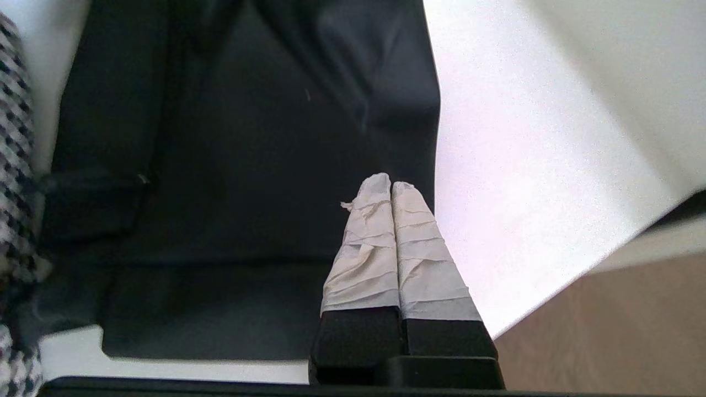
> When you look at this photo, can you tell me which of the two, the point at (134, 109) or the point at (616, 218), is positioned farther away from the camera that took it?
The point at (616, 218)
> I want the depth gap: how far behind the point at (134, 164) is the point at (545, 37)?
Approx. 224 mm
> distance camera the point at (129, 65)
Approx. 317 mm
